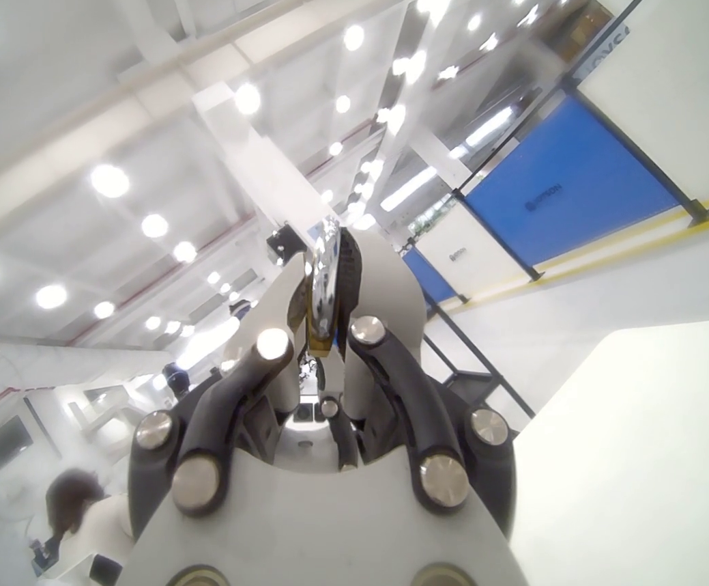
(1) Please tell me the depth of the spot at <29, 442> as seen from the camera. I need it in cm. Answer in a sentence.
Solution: The z-distance from the camera to the spot at <29, 442> is 458.6 cm.
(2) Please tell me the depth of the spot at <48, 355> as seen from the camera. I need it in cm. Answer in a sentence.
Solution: The z-distance from the camera to the spot at <48, 355> is 439.2 cm.
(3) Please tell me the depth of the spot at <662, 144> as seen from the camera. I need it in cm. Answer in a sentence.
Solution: The z-distance from the camera to the spot at <662, 144> is 176.8 cm.
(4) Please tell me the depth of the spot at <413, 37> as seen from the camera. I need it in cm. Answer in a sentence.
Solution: The z-distance from the camera to the spot at <413, 37> is 402.0 cm.
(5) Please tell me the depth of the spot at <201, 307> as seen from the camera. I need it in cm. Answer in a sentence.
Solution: The z-distance from the camera to the spot at <201, 307> is 643.2 cm.
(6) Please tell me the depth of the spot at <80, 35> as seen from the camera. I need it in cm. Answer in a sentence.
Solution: The z-distance from the camera to the spot at <80, 35> is 198.1 cm.
